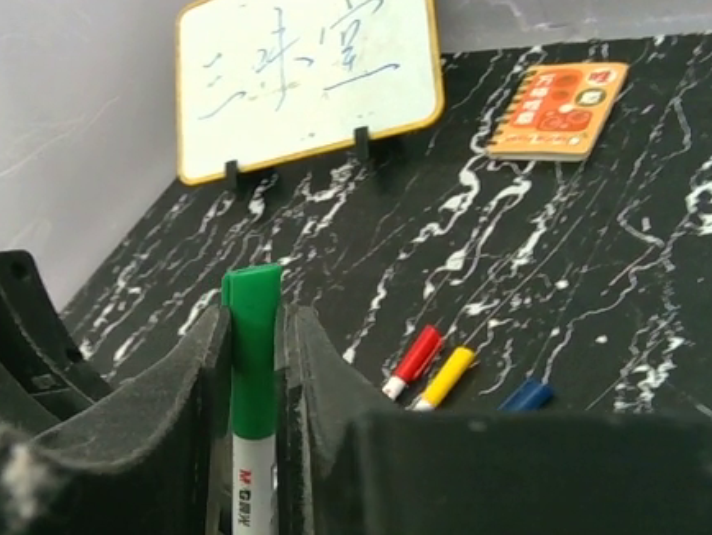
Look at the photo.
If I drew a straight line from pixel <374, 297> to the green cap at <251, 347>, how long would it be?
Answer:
Somewhere around 340 millimeters.
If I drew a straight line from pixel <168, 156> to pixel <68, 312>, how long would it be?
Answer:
Somewhere around 228 millimeters.
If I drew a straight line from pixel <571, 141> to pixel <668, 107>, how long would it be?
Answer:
Somewhere around 70 millimeters.
